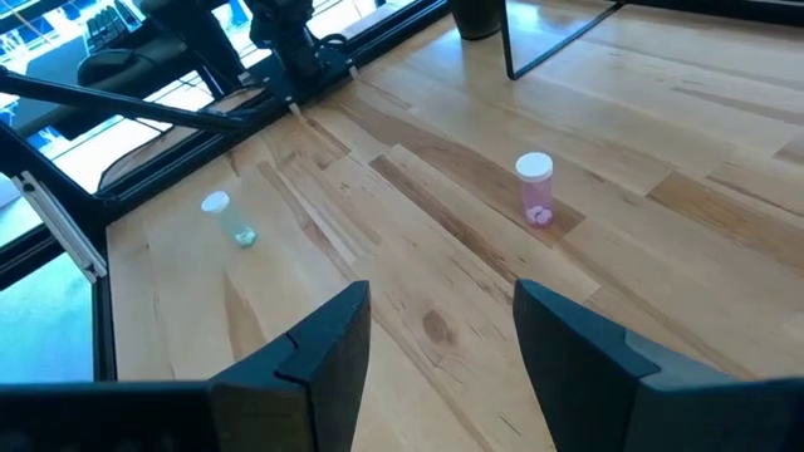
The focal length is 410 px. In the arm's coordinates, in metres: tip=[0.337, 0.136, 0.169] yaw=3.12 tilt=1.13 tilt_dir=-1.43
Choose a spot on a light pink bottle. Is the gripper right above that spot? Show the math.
Light pink bottle: at (534, 163)
Where the gripper would land: below the picture
Offset right in the picture ≈ 0.044 m
Offset up in the picture ≈ 0.180 m
Picture right, in the arm's axes = (cos(yaw), sin(yaw)) = (cos(3.12), sin(3.12)) = (-1.000, 0.022)
Picture up, in the arm's axes = (-sin(yaw), cos(yaw)) = (-0.022, -1.000)
Move = offset right × picture right + offset up × picture up = 0.044 × (-1.000, 0.022) + 0.180 × (-0.022, -1.000) = (-0.048, -0.179) m
Target = tip + move = (0.337, 0.136) + (-0.048, -0.179) = (0.289, -0.043) m
Distance to move = √((-0.048)² + (-0.179)²) = 0.185 m
Lined up (within 0.02 m)? 0.185 ≥ 0.02, so no
